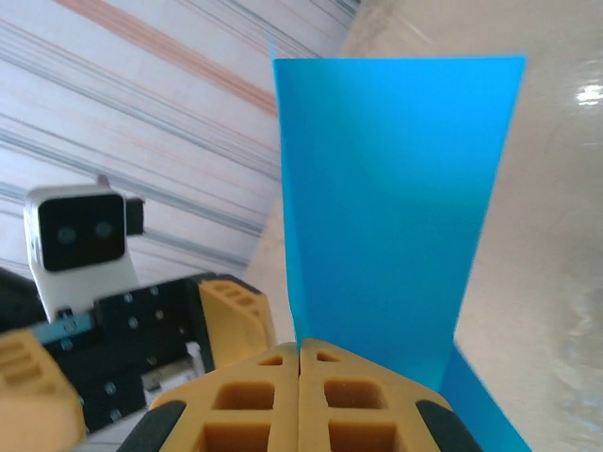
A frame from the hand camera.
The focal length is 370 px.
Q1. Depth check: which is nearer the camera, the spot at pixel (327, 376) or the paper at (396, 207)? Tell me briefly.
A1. The spot at pixel (327, 376).

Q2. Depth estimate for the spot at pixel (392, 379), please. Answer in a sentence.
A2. Its depth is about 71 mm.

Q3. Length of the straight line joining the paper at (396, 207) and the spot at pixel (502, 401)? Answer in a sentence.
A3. The distance is about 213 mm.

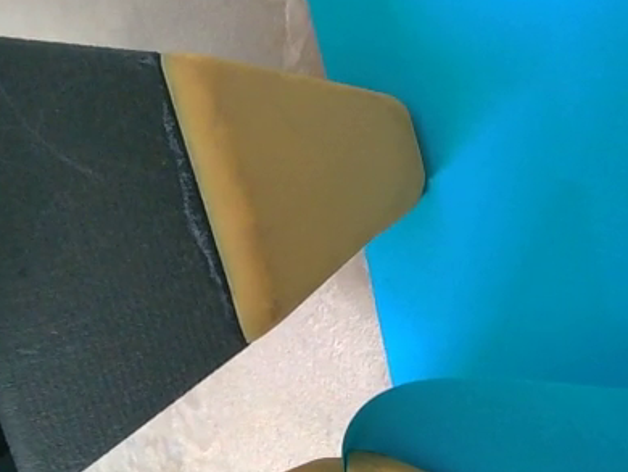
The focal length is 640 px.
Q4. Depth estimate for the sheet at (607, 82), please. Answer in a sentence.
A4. Its depth is about 74 mm.

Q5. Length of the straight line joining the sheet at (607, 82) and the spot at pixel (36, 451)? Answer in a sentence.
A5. The distance is about 82 mm.

